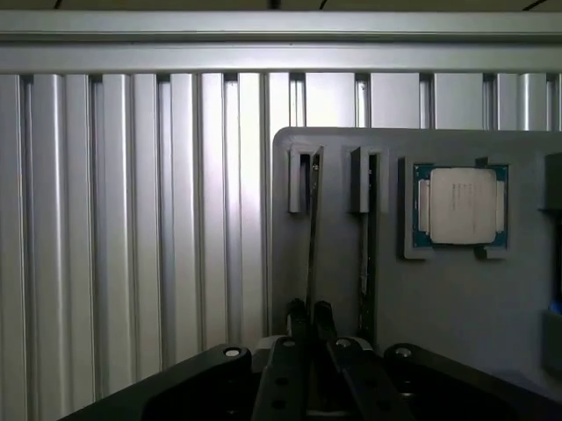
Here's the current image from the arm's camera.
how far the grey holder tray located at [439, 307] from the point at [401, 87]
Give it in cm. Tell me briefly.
13.4cm or so.
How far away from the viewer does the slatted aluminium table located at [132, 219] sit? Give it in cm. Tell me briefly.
Maybe 20.6cm.
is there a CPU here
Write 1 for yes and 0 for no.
1
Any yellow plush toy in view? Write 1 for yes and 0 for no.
0
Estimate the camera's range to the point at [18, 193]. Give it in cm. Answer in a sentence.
Its depth is about 20.4cm.
